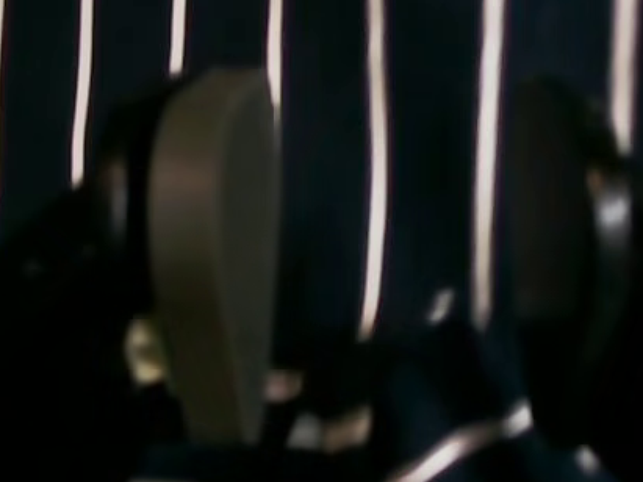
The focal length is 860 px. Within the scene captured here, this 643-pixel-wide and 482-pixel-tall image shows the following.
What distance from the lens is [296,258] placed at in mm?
191

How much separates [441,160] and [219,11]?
0.216 ft

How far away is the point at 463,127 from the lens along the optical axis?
0.19m

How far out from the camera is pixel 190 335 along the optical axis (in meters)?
0.09

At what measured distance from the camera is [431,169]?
19.0cm

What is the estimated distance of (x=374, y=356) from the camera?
6.92 inches

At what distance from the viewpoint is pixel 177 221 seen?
0.283 ft

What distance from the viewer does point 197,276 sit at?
0.09 metres

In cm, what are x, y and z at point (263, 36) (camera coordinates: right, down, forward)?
(-1.3, -4.8, 20.2)

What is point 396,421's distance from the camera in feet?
0.56

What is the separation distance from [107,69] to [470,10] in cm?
9.3

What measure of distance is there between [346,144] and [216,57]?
40 mm

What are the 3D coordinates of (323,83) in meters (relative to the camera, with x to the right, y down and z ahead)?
(0.001, -0.036, 0.196)

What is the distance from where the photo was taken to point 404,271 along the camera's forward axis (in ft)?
0.61

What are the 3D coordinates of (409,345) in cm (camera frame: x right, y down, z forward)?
(1.8, 2.1, 17.5)
